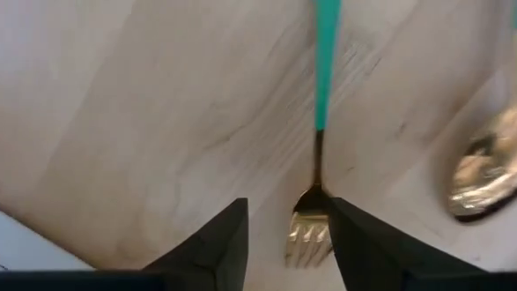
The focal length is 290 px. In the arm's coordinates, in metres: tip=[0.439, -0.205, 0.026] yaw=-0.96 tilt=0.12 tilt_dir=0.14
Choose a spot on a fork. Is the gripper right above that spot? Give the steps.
Fork: at (309, 246)
Where the gripper would land: (276, 183)
Gap right in the picture ~ 0.018 m
Gap up in the picture ~ -0.036 m
Picture right, in the arm's axes = (cos(yaw), sin(yaw)) = (cos(-0.96), sin(-0.96)) = (0.574, -0.819)
Picture up, in the arm's axes = (-sin(yaw), cos(yaw)) = (0.819, 0.574)
Move = gap right * picture right + gap up * picture up = 0.018 * (0.574, -0.819) + (-0.036) * (0.819, 0.574) = (-0.019, -0.035) m
Target = tip + move = (0.439, -0.205) + (-0.019, -0.035) = (0.420, -0.240) m
Length of the move = sqrt((-0.019)**2 + (-0.035)**2) = 0.040 m
Lined up (within 0.02 m)? 0.040 >= 0.02, so no
